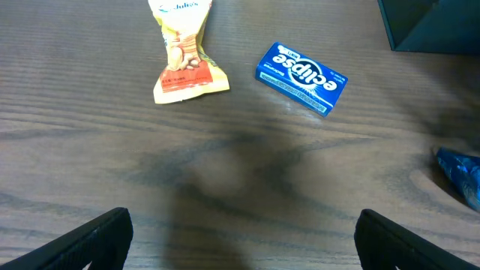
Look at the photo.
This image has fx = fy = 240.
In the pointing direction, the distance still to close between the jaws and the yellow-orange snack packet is 141 mm.
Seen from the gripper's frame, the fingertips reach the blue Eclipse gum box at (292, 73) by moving 45 mm right, 26 mm up and 147 mm forward.
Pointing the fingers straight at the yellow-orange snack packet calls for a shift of 42 mm left and 26 mm up.
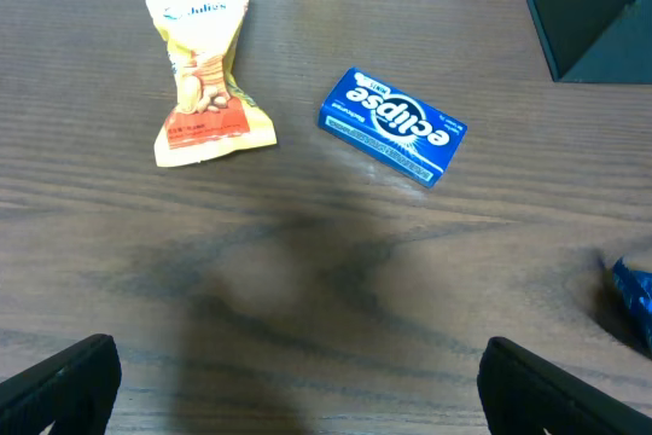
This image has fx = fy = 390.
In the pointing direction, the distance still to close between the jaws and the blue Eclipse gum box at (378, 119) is 147 mm.
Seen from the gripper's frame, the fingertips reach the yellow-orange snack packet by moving 42 mm left, 24 mm up and 140 mm forward.
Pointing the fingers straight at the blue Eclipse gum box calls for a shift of 45 mm right and 26 mm up.
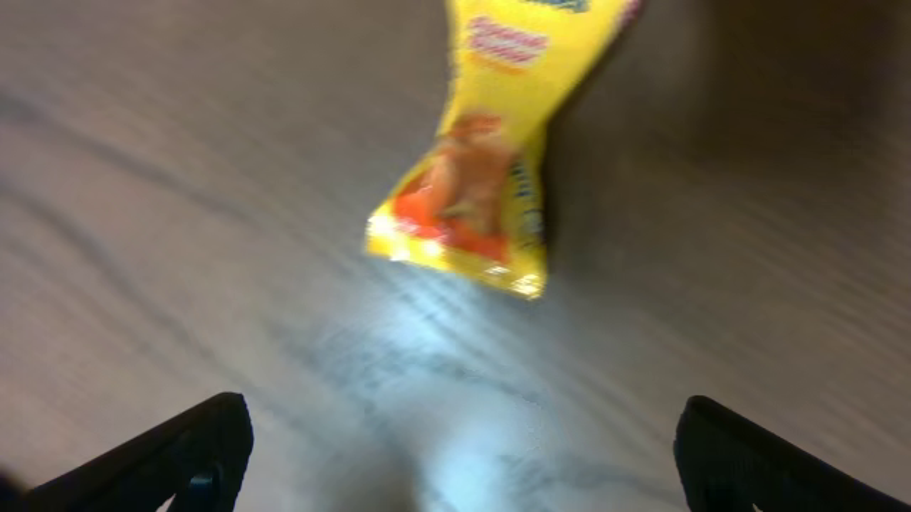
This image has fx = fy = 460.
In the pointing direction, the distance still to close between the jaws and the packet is 68 mm.
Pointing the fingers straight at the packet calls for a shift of 0 mm right and 16 mm up.
